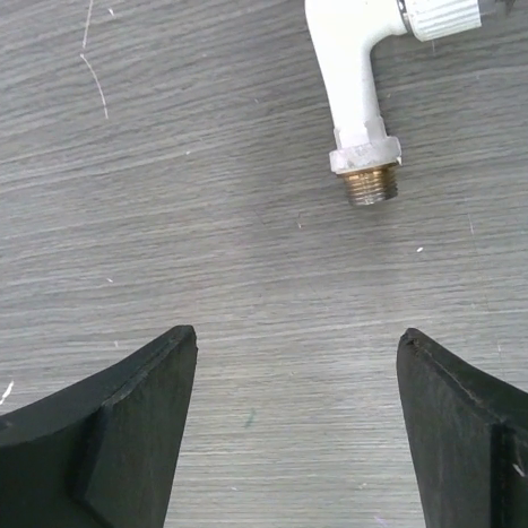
### Is the fitting @ (349, 23) positioned to the left or right of the gripper in this frame? Return JSON.
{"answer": "right"}

### Quick check: fingertips to the fitting @ (349, 23), along the approach axis, how far in centimeters? Return JSON.
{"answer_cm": 9.4}

